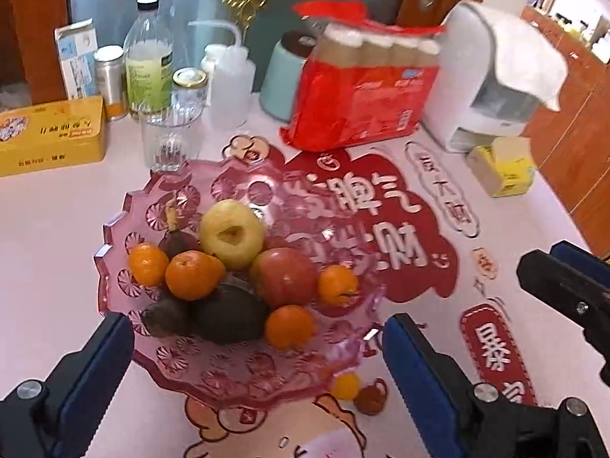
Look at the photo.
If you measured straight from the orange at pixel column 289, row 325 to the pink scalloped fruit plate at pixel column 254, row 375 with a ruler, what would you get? ~5.5 centimetres.
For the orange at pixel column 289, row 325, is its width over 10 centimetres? No.
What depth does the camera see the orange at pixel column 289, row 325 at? ~30.5 centimetres.
